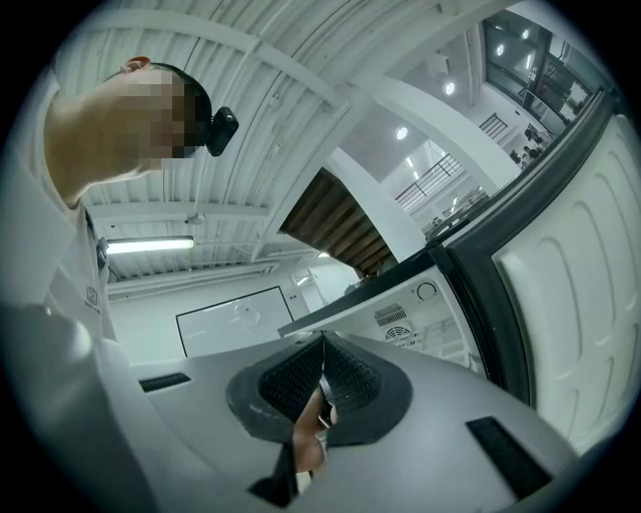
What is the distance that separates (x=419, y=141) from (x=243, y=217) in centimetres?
633.1

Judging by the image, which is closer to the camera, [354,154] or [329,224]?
[329,224]

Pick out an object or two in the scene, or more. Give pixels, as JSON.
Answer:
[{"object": "open door", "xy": [571, 271]}]

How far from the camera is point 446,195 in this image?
4204mm

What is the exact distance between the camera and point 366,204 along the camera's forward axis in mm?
1344

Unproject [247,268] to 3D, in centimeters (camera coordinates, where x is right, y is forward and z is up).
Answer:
(-146.4, 281.0, -25.7)

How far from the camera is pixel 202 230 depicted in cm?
184.0

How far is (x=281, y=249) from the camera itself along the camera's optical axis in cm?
306.5

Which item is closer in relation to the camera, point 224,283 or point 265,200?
point 265,200

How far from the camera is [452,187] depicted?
3.956 meters

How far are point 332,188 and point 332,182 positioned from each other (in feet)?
0.332

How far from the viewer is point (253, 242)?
8.077ft

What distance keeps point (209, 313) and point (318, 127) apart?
7.270ft

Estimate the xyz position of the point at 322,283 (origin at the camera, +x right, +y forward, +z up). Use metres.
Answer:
(0.004, 3.663, -0.688)

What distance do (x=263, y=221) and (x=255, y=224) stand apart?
231 millimetres

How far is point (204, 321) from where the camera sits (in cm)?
123.8

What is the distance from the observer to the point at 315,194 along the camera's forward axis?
2066mm

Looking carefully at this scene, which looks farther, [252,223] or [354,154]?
[354,154]
